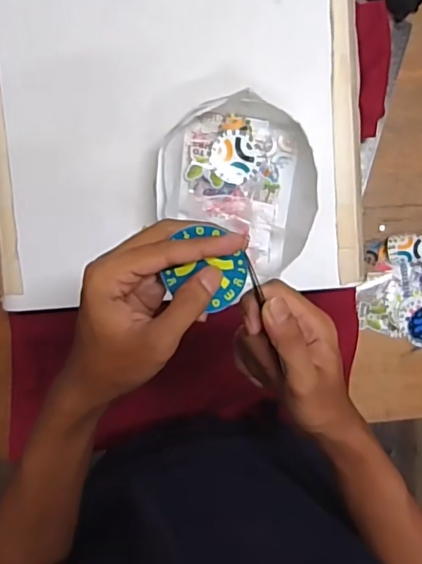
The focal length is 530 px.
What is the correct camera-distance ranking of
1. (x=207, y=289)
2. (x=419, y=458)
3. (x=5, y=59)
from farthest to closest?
1. (x=419, y=458)
2. (x=5, y=59)
3. (x=207, y=289)

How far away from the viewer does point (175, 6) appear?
0.582m

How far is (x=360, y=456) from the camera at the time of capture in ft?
1.285

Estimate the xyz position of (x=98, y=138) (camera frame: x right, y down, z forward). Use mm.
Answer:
(-123, -156, 591)

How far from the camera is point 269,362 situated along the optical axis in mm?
379

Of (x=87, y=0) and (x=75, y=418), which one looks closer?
(x=75, y=418)

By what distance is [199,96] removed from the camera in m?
0.588

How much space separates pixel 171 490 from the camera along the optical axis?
17.54 inches

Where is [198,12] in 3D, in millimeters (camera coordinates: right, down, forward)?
(-13, -284, 583)

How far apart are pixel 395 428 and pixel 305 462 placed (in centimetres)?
116.2

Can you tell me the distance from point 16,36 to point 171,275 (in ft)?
1.224

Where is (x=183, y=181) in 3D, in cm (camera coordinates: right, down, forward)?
(-2.8, -10.5, 56.5)

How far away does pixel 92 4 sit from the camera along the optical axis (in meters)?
0.579

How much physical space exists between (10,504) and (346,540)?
0.838 feet

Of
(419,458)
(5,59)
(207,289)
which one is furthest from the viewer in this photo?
(419,458)

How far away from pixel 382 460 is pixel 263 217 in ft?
0.927

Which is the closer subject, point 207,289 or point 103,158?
point 207,289

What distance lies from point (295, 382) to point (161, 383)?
0.395m

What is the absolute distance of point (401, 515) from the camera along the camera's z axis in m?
0.401

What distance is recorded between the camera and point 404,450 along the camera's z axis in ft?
5.214

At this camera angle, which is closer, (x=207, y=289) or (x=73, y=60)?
(x=207, y=289)

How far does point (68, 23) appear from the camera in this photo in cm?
57.9

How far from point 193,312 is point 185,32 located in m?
0.378
